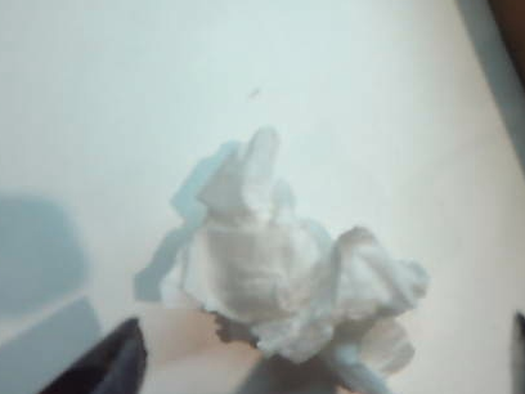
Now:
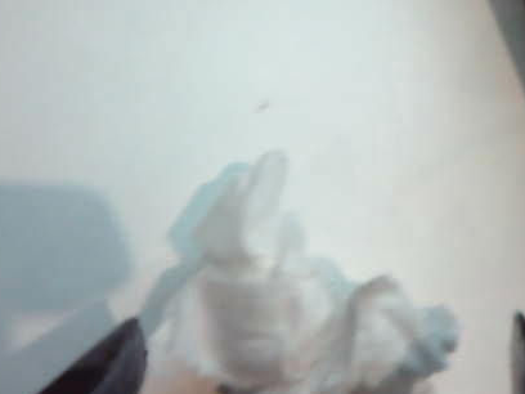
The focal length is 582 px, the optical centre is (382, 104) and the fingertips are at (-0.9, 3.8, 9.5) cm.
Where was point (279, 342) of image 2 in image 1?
[276, 281]
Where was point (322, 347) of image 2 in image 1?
[311, 286]
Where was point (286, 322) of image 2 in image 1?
[281, 265]
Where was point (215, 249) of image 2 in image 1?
[217, 206]
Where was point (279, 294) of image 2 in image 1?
[275, 241]
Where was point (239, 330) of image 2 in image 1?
[241, 271]
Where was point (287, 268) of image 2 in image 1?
[281, 221]
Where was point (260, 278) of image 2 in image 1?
[258, 228]
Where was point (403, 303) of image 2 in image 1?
[380, 252]
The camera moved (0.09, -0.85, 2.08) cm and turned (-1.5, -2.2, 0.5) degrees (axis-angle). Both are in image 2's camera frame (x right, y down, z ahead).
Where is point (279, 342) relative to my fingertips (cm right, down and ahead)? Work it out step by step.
In image 1: (276, 281)
Lens distortion: small
With the camera's turn undone = (276, 281) rotated by (1.5, 2.2, -0.5) degrees = (301, 264)
Disparity in y = 264 - 342 = -78 px
Pixels from centre = 264 - 104 = 160 px
Depth = (focal length · move down - pixels from centre · move ahead) / disparity = (582 · (-0.85) - 160 · 2.08) / (-78) = (-494.7 - 332.8) / (-78) = -827.5 / (-78) = 10.6 cm
Right of the camera = (x - centre x) · depth / focal length = (279 - 382) · 10.6 / 582 = -1.9 cm
Down from the camera = (y - centre y) · depth / focal length = (342 - 104) · 10.6 / 582 = 4.3 cm
Offset = (right, down, depth) - fingertips = (-1.9, 4.3, 10.6) - (-0.9, 3.8, 9.5) = (-1.0, 0.5, 1.1) cm
Is that point where the fingertips would close? maybe
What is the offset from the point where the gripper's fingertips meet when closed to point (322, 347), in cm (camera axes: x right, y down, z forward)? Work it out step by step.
In image 1: (311, 286)
Lens distortion: small
With the camera's turn undone = (311, 286) rotated by (1.5, 2.2, -0.5) degrees = (336, 269)
Disparity in y = 269 - 347 = -78 px
Pixels from centre = 269 - 104 = 165 px
Depth = (focal length · move down - pixels from centre · move ahead) / disparity = (582 · (-0.85) - 165 · 2.08) / (-78) = (-494.7 - 343.2) / (-78) = -837.9 / (-78) = 10.7 cm
Right of the camera = (x - centre x) · depth / focal length = (322 - 382) · 10.7 / 582 = -1.1 cm
Down from the camera = (y - centre y) · depth / focal length = (347 - 104) · 10.7 / 582 = 4.5 cm
Offset = (right, down, depth) - fingertips = (-1.1, 4.5, 10.7) - (-0.9, 3.8, 9.5) = (-0.2, 0.7, 1.2) cm
Is that point where the fingertips would close? maybe
